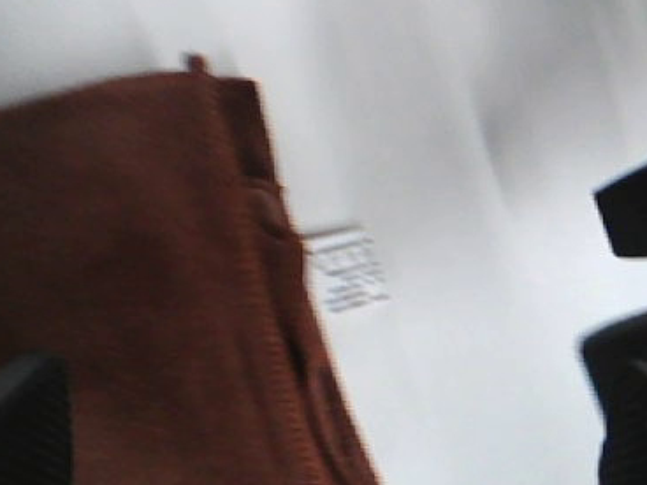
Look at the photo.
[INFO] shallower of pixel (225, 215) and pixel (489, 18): Pixel (225, 215).
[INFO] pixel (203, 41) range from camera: 25 centimeters.
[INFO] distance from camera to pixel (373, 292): 28 centimeters.
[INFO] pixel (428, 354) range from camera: 29 centimeters.
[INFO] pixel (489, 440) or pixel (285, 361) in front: Pixel (285, 361).
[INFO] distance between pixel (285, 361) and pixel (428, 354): 5 centimeters.
